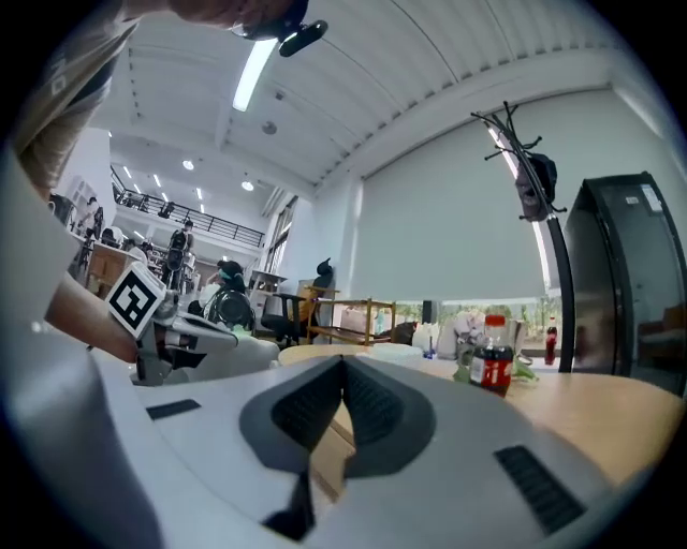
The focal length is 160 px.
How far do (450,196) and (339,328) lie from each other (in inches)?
61.97

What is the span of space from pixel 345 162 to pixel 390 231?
158.4cm

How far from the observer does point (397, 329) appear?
1.15 m

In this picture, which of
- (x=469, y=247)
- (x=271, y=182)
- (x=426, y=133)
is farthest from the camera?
(x=271, y=182)

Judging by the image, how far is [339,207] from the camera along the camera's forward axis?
2.27 meters

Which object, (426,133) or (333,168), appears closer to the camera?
(426,133)

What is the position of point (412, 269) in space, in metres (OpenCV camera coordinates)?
(0.592, -0.050, 1.377)

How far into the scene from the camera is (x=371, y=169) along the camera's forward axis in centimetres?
219.1

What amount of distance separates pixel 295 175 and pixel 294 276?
2003 millimetres

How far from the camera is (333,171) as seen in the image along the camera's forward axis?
8.552 feet

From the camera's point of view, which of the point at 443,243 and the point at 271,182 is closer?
the point at 443,243

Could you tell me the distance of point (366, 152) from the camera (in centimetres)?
197.1

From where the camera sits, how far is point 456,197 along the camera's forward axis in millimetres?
1169

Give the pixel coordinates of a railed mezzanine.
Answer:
[180,222]

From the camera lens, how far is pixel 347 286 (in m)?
1.95

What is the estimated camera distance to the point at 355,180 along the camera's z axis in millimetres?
2302

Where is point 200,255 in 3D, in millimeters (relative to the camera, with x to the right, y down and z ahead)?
(-6568, -882, 5815)

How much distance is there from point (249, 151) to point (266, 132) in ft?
3.45
